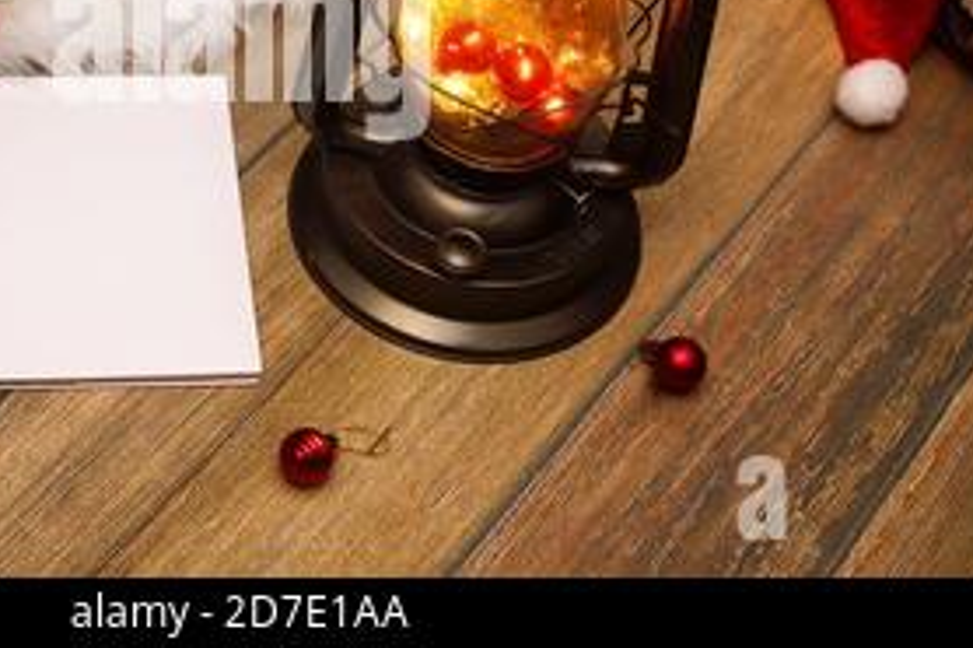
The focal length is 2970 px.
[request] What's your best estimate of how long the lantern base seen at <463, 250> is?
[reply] 0.5 feet
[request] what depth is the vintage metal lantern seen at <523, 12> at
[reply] 4.2 feet
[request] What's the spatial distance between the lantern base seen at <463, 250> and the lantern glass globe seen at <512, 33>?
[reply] 0.4 feet
